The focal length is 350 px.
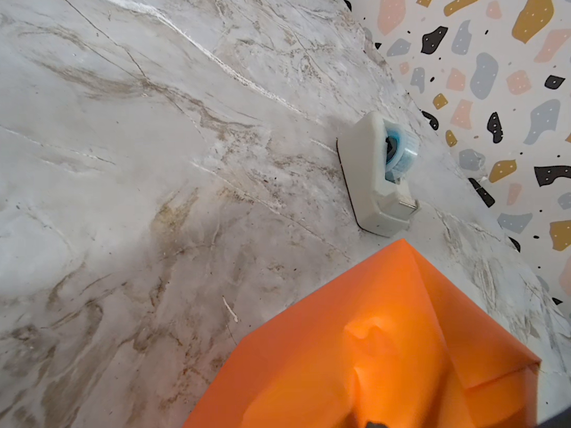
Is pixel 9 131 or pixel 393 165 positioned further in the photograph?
pixel 393 165

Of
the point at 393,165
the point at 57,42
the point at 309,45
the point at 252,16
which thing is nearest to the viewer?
the point at 57,42

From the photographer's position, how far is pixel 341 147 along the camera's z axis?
1.356 feet

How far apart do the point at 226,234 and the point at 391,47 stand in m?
0.57

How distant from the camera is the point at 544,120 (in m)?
0.59

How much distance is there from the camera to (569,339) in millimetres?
527

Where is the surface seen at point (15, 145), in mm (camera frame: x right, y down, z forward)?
(-170, -41, 199)

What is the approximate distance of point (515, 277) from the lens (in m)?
0.52

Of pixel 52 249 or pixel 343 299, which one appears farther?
pixel 52 249

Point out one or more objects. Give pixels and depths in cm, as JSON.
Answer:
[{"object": "white tape dispenser", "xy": [376, 176], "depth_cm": 36.9}]

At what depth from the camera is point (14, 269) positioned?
0.17 m

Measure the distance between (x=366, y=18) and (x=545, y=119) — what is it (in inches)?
13.25

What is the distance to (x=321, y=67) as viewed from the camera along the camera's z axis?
49.4cm

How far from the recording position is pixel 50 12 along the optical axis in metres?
0.27

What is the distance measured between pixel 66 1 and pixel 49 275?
23.3 centimetres

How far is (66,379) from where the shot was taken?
0.16 metres

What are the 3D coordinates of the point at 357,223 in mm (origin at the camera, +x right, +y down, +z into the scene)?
(69, 11, 371)

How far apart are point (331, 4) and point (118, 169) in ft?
1.71
